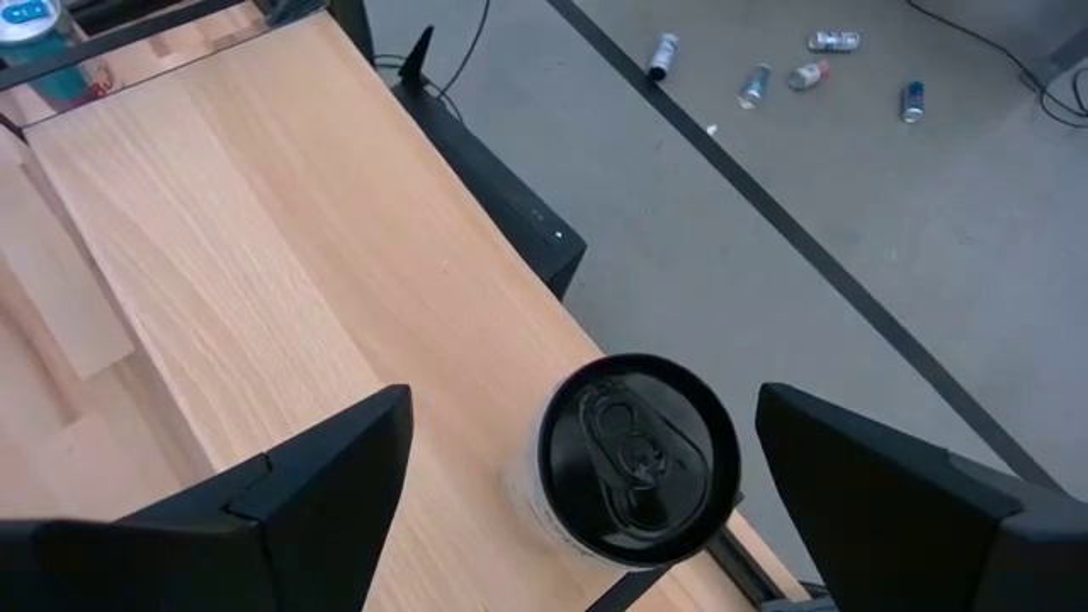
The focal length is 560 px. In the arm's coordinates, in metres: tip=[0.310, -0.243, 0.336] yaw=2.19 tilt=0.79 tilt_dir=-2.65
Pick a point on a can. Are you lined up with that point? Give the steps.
Can: at (641, 458)
Where the gripper would land if it went straight down: (560, 442)
Error right in the picture ≈ 0.022 m
Error up in the picture ≈ -0.004 m
Picture right, in the arm's axes = (cos(yaw), sin(yaw)) = (cos(2.19), sin(2.19)) = (-0.580, 0.814)
Picture up, in the arm's axes = (-sin(yaw), cos(yaw)) = (-0.814, -0.580)
Move = error right × picture right + error up × picture up = 0.022 × (-0.580, 0.814) + (-0.004) × (-0.814, -0.580) = (-0.010, 0.020) m
New position = tip + move = (0.310, -0.243) + (-0.010, 0.020) = (0.300, -0.223) m
Distance to move = √((-0.010)² + 0.020²) = 0.022 m
Lined up (within 0.02 m)? 0.022 ≥ 0.02, so no
